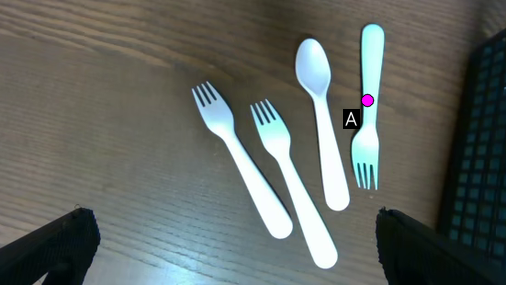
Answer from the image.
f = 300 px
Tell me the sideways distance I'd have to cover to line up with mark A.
The TCP must translate sideways to align with mark A, by 5.1 inches to the right.
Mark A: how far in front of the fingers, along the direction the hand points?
Only counting the approach direction, mark A is forward of the fingertip plane by 7.6 inches.
